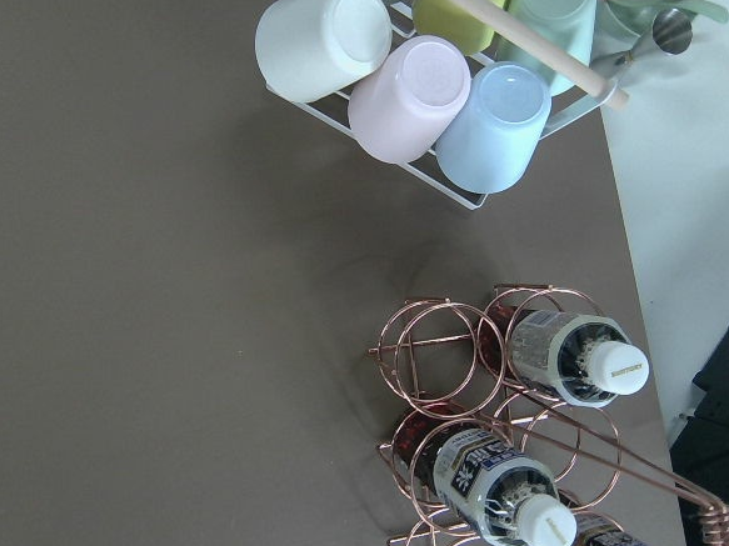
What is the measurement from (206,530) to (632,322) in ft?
1.49

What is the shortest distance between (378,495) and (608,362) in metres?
0.24

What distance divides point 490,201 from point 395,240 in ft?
0.34

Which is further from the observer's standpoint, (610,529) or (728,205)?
(728,205)

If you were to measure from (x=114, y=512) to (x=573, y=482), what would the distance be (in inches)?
16.68

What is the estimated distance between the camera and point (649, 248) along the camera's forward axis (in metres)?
0.73

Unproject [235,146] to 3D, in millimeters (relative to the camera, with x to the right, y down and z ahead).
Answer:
(-115, -112, 518)

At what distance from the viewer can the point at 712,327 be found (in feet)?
2.42

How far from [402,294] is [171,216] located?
8.56 inches

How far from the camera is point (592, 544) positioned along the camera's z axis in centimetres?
41.1

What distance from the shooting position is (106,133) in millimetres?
494

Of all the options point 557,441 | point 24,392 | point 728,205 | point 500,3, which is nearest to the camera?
point 500,3

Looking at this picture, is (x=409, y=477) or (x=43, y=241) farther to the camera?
(x=409, y=477)

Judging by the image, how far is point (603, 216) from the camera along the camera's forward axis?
0.60 metres

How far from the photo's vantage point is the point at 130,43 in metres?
0.50

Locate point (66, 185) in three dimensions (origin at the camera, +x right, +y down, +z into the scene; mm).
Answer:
(-250, -73, 484)

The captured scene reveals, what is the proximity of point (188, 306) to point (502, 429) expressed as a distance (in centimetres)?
31.4

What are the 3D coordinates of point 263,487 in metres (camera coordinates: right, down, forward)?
(-0.089, 0.188, 0.504)

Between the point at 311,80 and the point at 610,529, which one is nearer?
the point at 311,80

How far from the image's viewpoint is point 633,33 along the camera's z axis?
709mm

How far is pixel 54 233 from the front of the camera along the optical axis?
0.48m

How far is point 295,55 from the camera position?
0.37 m

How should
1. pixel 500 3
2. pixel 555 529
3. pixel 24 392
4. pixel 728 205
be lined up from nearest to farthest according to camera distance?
pixel 555 529 < pixel 500 3 < pixel 24 392 < pixel 728 205
